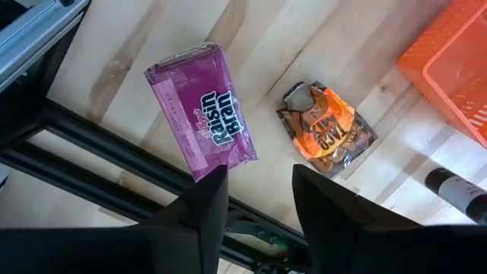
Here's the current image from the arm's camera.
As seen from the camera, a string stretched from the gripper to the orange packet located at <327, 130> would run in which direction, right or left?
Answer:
Right
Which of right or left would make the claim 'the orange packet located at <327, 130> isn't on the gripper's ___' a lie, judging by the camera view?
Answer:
Right
